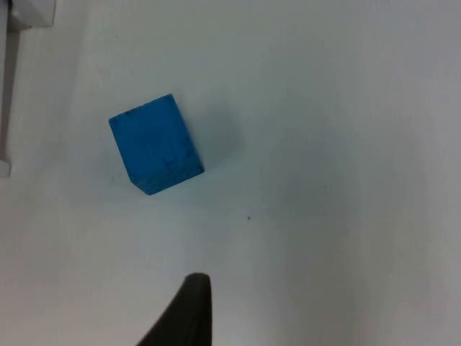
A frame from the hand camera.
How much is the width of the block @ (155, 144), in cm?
4.9 centimeters
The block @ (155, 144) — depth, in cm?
30.3 centimeters
